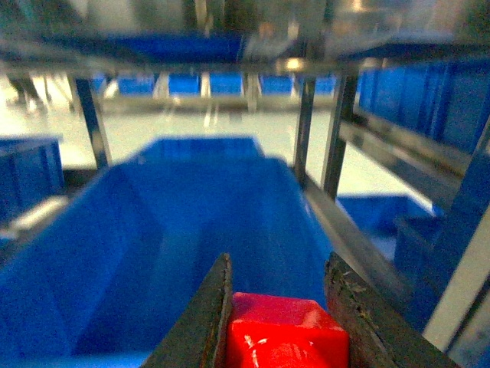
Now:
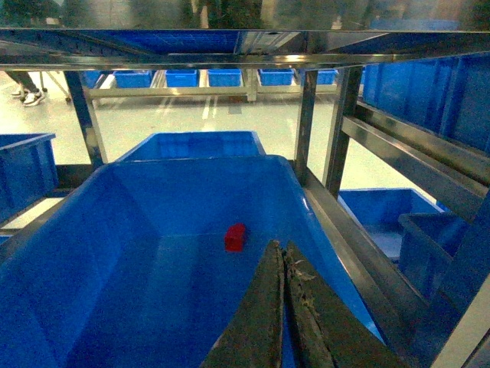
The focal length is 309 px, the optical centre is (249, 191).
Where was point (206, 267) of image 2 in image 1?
[208, 262]
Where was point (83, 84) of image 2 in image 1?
[91, 90]
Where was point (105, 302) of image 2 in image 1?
[112, 292]
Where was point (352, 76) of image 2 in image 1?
[349, 83]
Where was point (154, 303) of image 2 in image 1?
[159, 293]
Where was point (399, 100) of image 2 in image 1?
[393, 107]
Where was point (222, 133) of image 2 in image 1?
[224, 138]
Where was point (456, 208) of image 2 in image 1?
[444, 206]
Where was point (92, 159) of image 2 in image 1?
[98, 161]
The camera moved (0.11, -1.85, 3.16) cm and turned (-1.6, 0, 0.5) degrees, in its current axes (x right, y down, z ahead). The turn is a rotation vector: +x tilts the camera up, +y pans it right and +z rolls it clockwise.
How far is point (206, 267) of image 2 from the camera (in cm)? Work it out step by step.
In image 1: (208, 262)
Lens distortion: small
With the camera's turn undone = (208, 262) rotated by (1.6, 0, -0.5) degrees = (209, 253)
Disparity in y = 253 - 267 = -14 px
Pixels from centre = 253 - 191 = 62 px
Depth = (focal length · move down - pixels from centre · move ahead) / disparity = (309 · (-1.85) - 62 · 3.16) / (-14) = (-571.65 - 195.92) / (-14) = -767.57 / (-14) = 54.8 cm
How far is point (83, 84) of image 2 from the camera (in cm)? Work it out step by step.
In image 1: (91, 90)
Lens distortion: small
With the camera's turn undone = (91, 90) rotated by (1.6, 0, -0.5) degrees = (89, 82)
Disparity in x = 89 - 83 = 6 px, too small to triangulate
Depth by eye ≈ 86.1 cm
